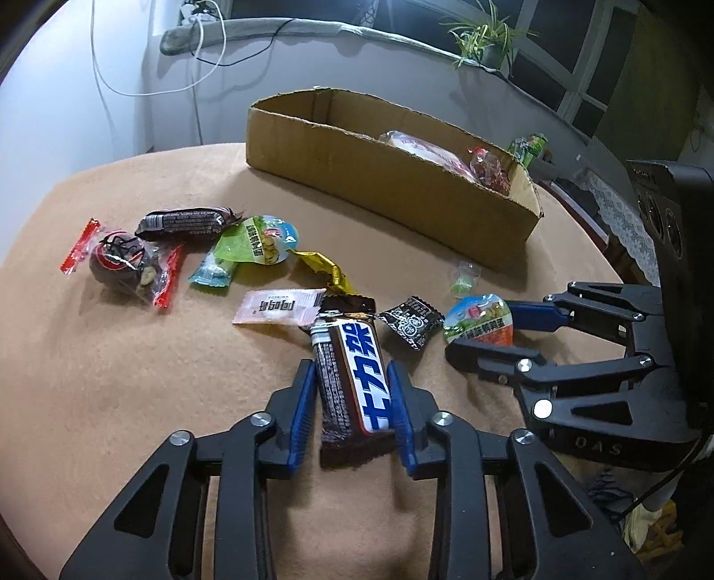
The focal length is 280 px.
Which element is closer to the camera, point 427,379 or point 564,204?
point 427,379

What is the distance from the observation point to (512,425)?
12.5cm

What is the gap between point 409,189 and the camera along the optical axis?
0.183m

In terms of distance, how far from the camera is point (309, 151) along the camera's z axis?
19.0 cm

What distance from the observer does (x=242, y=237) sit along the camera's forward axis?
150 mm

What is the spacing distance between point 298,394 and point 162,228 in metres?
0.138

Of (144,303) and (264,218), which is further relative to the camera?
(264,218)

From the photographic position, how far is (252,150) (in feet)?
0.691

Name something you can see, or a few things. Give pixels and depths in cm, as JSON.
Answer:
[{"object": "tablecloth", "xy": [134, 357], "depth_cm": 10.6}, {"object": "chocolate bar", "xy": [353, 379], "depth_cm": 10.6}, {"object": "box", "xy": [379, 179], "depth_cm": 18.7}]

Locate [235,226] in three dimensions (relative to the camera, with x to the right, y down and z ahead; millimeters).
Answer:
(-73, -43, 157)

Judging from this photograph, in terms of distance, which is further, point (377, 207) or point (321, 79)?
point (321, 79)

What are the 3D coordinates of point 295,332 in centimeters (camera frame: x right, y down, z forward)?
(-2.9, 1.8, 13.8)

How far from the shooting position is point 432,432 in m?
0.074

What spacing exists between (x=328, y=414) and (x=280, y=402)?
0.069 feet

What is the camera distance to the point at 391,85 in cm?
54.9

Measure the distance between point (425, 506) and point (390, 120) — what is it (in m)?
0.371

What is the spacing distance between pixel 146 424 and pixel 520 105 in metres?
1.071

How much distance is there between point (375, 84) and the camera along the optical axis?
0.541 metres
